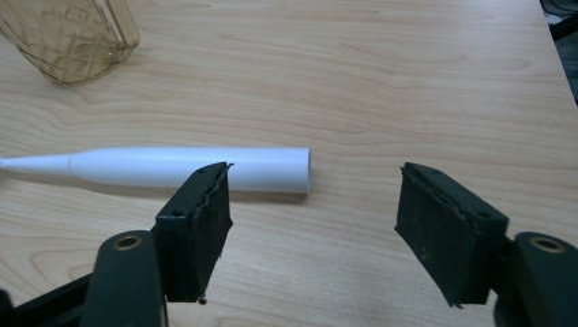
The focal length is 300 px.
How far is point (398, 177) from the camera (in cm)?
17.3
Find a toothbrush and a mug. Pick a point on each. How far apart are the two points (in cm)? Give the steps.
Toothbrush: pixel (169, 168), depth ≈ 17.3 cm
Mug: pixel (72, 37), depth ≈ 23.3 cm
Offset in the image plane ≈ 14.5 cm
Depth offset = 23.3 - 17.3 = 6.0 cm
Distance = √(offset in the image plane² + depth offset²) = √(14.5² + 6.0²) = 15.7 cm
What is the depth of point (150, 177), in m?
0.18
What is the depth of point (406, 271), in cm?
14.3
